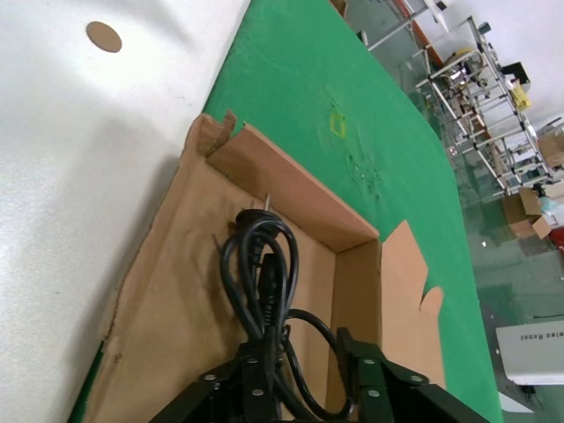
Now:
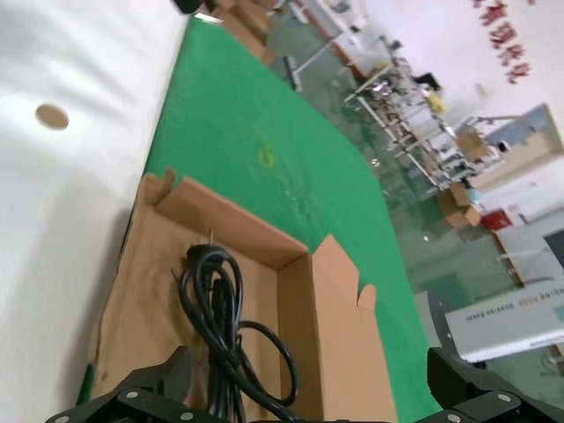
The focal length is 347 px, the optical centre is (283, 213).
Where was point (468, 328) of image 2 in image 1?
[521, 347]
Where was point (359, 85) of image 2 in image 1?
[434, 71]
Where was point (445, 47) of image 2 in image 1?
[543, 33]
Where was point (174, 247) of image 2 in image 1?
[223, 207]
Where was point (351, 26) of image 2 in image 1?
[437, 2]
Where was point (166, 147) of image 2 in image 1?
[228, 93]
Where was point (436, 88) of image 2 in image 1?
[524, 81]
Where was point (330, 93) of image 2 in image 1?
[401, 77]
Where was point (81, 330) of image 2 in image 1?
[102, 291]
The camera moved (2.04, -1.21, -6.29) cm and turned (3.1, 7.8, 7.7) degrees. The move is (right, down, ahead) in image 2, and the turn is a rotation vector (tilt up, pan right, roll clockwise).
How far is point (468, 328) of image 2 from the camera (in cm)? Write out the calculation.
Match in image 1: (521, 347)
Lens distortion: small
With the camera's turn undone = (521, 347) rotated by (-3.1, -7.8, -7.7) degrees = (476, 329)
Shift in x = 476 - 468 = 8 px, too small to triangulate
Depth ≈ 213.9 cm
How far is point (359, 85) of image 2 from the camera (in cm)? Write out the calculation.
Match in image 1: (434, 71)
Lens distortion: small
With the camera's turn undone = (434, 71) rotated by (-3.1, -7.8, -7.7) degrees = (361, 84)
Shift in x = 361 - 359 = 2 px, too small to triangulate
Depth ≈ 493.5 cm
